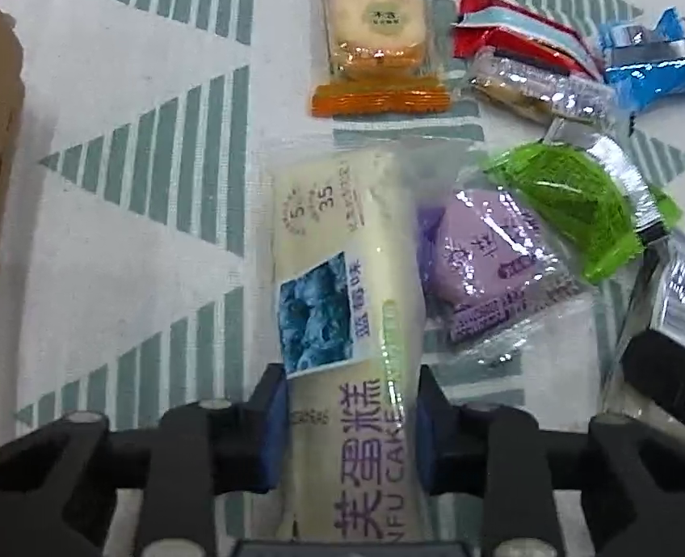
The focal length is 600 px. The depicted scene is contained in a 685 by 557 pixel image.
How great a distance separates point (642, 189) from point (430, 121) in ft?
0.256

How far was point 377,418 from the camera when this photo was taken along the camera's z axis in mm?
125

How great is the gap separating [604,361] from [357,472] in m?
0.102

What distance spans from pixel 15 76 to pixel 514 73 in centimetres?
16.8

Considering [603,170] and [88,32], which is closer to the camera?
[603,170]

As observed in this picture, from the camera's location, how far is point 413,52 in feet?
0.640

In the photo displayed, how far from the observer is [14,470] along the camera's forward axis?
0.079 m

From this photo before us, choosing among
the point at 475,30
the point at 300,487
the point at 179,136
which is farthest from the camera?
the point at 475,30

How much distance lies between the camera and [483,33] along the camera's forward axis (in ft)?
0.705

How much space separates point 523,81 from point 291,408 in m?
0.142

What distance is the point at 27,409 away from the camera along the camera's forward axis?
0.158m

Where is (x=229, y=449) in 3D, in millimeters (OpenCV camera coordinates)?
(-19, 30, 99)

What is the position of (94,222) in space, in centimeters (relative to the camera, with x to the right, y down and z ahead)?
(-7.9, -1.7, 18.0)

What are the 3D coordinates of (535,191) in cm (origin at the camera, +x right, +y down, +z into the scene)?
(6.3, -2.8, 18.7)

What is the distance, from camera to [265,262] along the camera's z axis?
0.596 ft

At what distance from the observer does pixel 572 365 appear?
0.181m

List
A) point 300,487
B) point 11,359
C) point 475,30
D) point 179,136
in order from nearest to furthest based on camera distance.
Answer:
point 300,487 < point 11,359 < point 179,136 < point 475,30

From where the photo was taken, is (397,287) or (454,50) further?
(454,50)

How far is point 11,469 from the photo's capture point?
0.079m

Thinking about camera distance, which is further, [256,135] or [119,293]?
[256,135]

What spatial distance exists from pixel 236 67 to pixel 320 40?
0.112ft

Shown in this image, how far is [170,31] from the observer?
0.208 meters

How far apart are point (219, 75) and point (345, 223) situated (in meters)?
0.097
